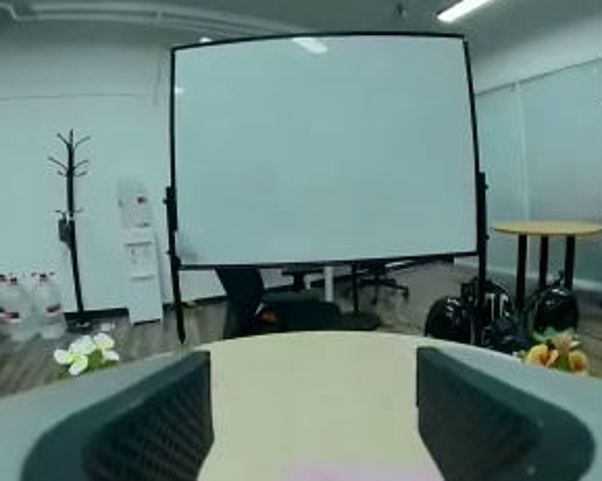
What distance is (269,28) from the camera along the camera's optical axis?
8.446 ft

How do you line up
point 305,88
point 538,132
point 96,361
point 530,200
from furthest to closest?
point 530,200 → point 538,132 → point 305,88 → point 96,361

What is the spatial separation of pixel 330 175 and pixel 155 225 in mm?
2209

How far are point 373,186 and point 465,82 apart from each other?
566 mm

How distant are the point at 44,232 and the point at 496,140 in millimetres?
5041

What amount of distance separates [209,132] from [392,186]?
28.42 inches

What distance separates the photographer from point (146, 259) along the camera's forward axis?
2690 millimetres

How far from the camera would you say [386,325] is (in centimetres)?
249.6

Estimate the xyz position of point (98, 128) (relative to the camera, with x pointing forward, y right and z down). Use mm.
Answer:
(2541, -1898, -1001)

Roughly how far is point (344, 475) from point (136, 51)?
3564 mm

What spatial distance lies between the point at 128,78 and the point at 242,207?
2.516m

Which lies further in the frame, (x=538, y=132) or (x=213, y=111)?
(x=538, y=132)

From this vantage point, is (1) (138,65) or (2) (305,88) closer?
(2) (305,88)

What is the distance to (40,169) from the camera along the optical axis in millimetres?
2355

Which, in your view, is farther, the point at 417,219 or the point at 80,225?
the point at 80,225

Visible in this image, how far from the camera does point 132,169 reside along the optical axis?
105.58 inches

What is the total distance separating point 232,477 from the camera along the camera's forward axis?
0.355m

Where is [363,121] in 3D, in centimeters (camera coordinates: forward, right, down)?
(109.1, 23.1, -43.7)

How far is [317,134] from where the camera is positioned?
1106mm

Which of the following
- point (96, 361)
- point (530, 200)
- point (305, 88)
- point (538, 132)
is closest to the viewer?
point (96, 361)

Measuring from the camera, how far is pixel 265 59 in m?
1.067

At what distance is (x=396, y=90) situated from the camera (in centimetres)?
106.5

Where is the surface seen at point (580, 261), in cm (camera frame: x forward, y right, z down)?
(271.1, 298.1, 31.0)
